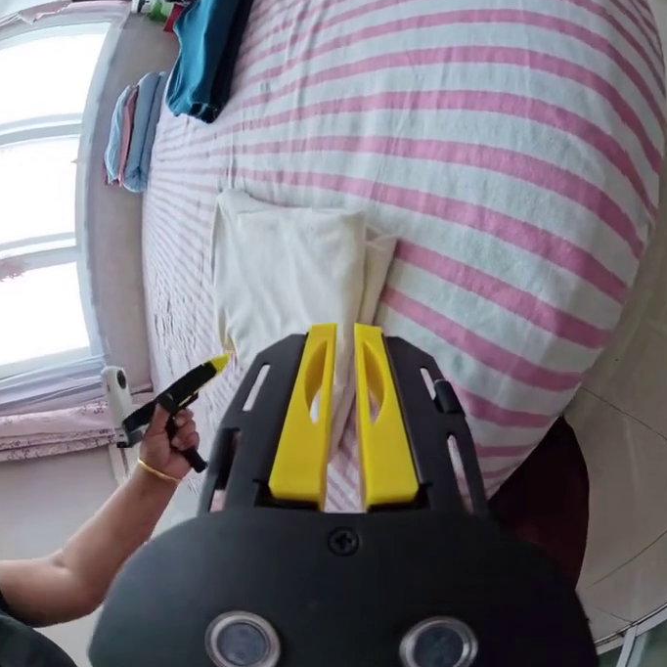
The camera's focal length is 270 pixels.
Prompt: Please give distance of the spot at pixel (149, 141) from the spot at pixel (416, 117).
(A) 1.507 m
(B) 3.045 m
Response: A

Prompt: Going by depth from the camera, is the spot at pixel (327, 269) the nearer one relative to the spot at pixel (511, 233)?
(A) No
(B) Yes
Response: A

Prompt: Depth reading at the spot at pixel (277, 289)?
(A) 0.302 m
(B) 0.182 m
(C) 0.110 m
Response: A

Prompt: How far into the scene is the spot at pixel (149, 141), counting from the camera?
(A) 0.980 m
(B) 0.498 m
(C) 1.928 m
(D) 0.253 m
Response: A

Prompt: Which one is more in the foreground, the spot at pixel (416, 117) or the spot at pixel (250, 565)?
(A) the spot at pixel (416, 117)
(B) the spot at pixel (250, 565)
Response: B

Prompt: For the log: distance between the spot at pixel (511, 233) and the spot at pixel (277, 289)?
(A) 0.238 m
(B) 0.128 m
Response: A

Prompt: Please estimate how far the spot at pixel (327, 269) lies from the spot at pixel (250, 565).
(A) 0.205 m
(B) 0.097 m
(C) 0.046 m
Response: A

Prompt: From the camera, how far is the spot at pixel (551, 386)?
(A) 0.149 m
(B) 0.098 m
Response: A

